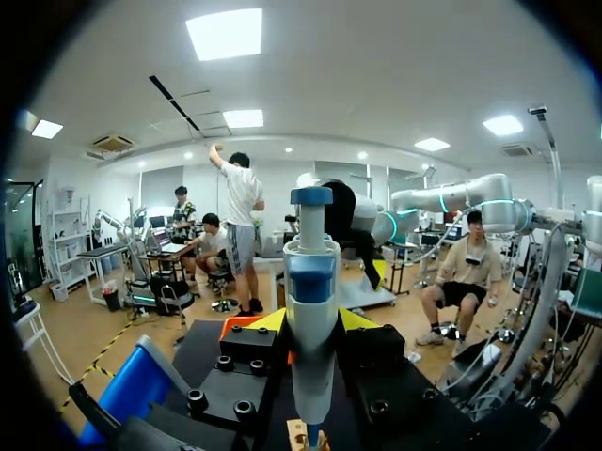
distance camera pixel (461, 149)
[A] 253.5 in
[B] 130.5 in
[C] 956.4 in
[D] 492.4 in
B

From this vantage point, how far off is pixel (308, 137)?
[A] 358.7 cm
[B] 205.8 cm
A

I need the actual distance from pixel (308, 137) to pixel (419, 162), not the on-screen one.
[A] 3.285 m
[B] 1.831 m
A

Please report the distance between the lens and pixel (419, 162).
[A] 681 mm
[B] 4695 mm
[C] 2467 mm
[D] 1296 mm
B

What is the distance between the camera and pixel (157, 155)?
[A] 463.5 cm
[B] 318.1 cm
B

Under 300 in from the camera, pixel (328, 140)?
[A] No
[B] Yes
B

